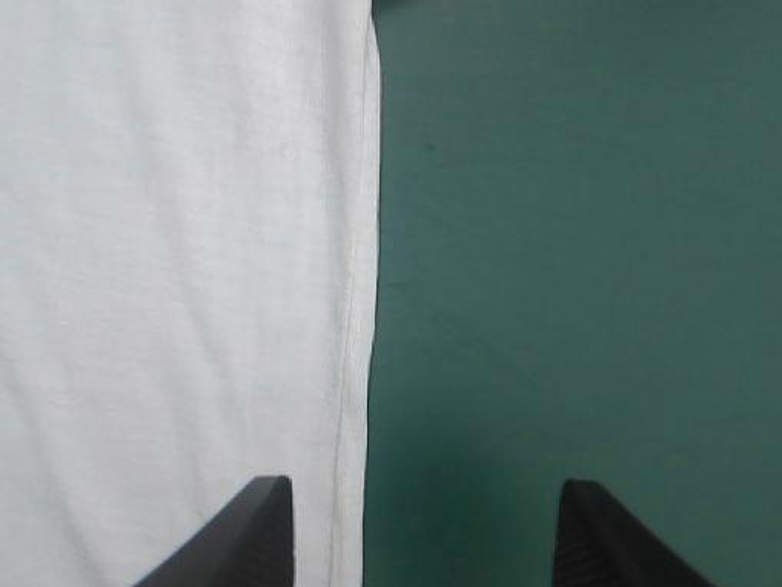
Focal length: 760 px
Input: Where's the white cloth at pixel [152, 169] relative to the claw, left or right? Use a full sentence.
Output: With respect to the fingers, the white cloth at pixel [152, 169] is located on the left.
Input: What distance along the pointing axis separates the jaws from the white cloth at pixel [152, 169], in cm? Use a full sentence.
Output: The gripper's remaining advance to be level with the white cloth at pixel [152, 169] is 18.7 cm.
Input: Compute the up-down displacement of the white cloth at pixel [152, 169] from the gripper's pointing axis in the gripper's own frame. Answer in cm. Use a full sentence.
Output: In the tool frame, the up-or-down offset from the tool line to the white cloth at pixel [152, 169] is 2.9 cm up.
